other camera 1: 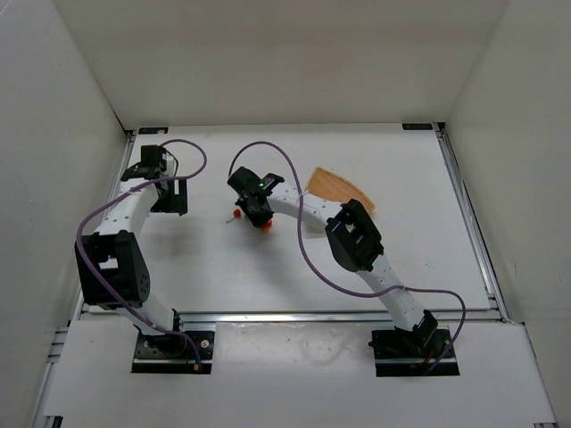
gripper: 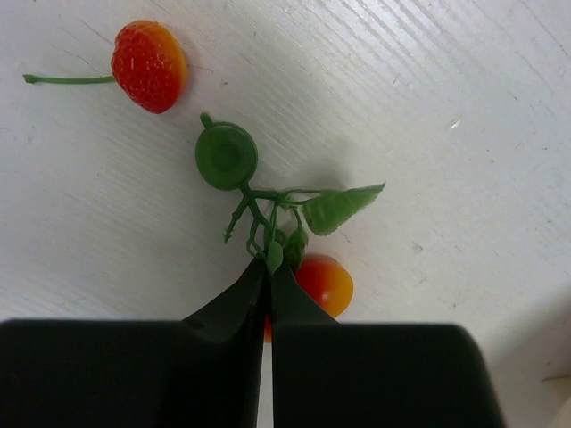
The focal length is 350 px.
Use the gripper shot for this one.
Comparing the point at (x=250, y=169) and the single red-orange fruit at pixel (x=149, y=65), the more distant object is the point at (x=250, y=169).
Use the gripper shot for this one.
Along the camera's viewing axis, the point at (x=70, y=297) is fifteen centimetres out.
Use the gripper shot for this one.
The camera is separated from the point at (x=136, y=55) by ten centimetres.
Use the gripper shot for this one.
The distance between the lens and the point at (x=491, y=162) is thirteen centimetres.
